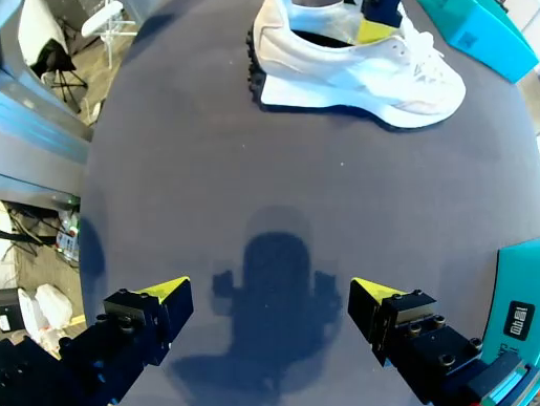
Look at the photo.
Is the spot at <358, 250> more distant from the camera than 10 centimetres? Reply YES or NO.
YES.
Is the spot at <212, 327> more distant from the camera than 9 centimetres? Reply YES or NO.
YES.
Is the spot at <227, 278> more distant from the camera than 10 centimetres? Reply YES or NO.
YES.
